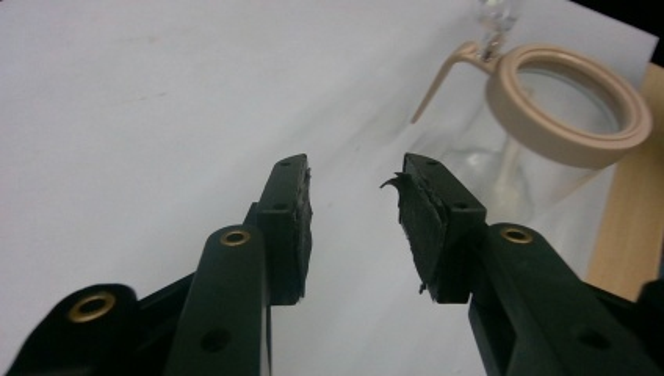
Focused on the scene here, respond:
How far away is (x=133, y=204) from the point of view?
0.681 feet

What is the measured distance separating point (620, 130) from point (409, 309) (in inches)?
5.88

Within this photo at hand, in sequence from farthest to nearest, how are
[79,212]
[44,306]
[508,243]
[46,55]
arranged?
[46,55] > [79,212] > [44,306] > [508,243]

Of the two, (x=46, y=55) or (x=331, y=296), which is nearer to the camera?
(x=331, y=296)

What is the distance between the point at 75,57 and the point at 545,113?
33.3 centimetres

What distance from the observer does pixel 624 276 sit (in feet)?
0.774

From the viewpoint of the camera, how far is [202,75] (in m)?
0.277

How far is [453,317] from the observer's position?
0.199 meters

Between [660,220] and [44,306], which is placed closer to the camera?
[44,306]

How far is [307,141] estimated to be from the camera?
0.835 feet

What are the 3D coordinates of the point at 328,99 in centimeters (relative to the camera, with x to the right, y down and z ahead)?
(-0.3, -7.4, 28.3)

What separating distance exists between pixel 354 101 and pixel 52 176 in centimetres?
21.8

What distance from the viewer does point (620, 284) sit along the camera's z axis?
0.232m

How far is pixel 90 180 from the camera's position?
0.696 feet

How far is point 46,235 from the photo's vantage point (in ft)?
0.624

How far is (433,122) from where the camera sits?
0.285 m

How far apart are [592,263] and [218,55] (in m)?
0.331

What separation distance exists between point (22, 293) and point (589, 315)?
0.235m

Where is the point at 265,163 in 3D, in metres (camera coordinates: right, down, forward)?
(-0.047, -0.017, 0.238)

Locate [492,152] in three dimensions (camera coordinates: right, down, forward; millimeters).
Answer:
(131, -29, 277)

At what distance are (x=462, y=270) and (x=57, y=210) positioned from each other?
0.748 ft

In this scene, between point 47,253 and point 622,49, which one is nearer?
point 47,253

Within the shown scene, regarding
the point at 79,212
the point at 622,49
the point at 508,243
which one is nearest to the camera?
the point at 508,243
